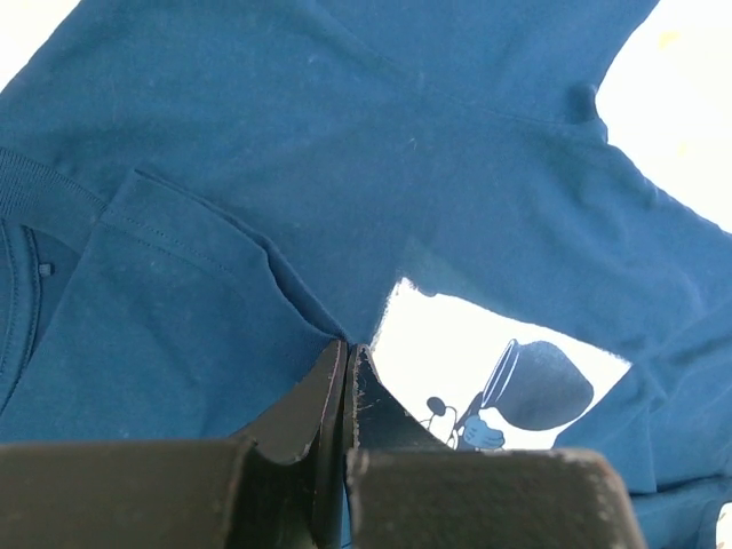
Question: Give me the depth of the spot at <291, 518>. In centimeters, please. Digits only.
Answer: 5

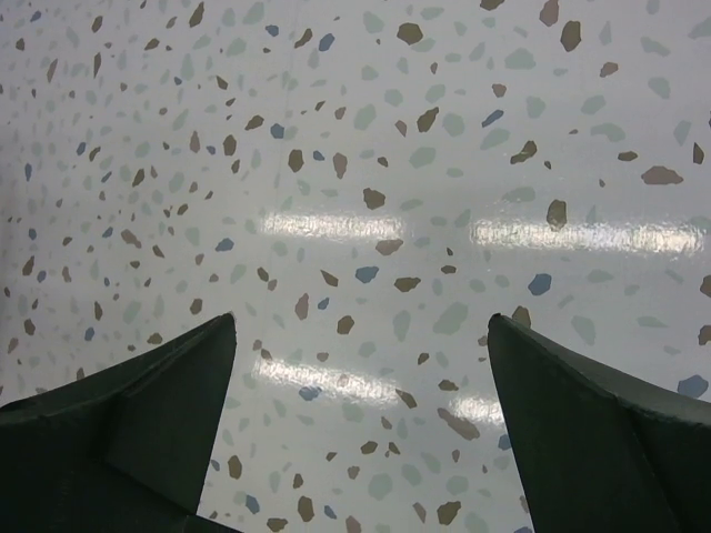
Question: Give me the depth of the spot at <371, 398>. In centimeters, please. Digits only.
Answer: 32

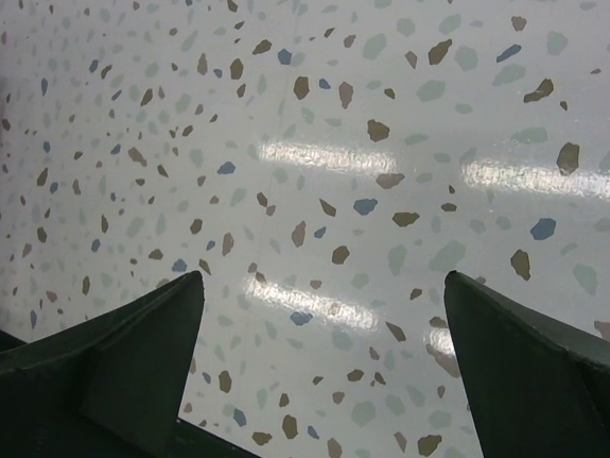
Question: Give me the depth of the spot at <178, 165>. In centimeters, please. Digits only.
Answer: 40

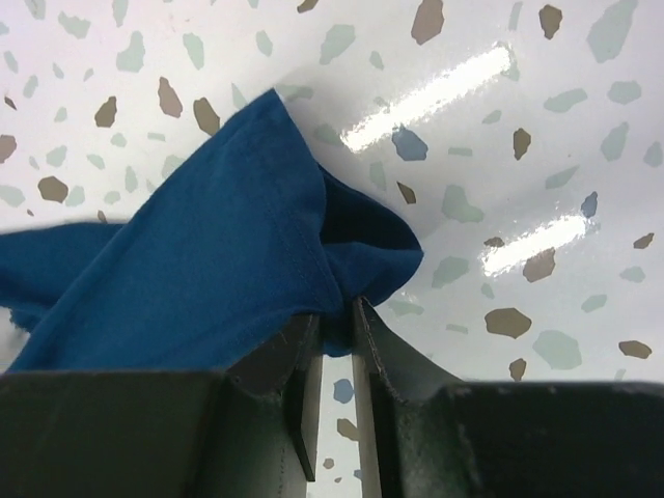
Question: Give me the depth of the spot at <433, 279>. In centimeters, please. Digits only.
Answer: 20

